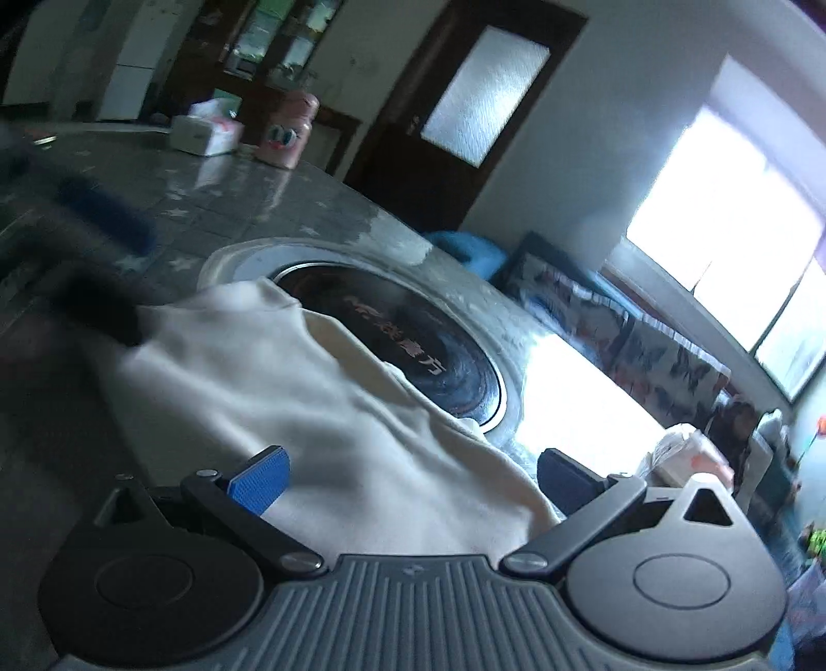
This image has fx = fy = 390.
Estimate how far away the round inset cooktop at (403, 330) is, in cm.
37.7
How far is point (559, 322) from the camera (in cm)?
166.9
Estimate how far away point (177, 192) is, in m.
0.343
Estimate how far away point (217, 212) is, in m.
0.349
